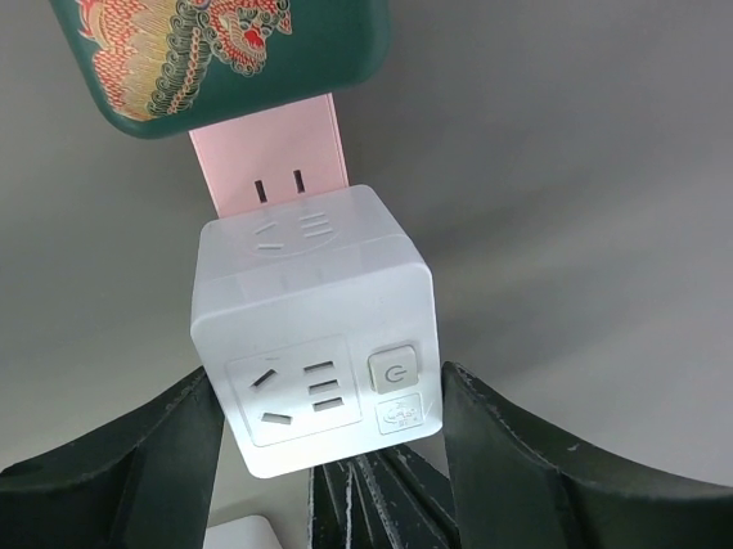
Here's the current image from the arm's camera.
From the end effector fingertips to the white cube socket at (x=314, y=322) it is thirty-one millimetres.
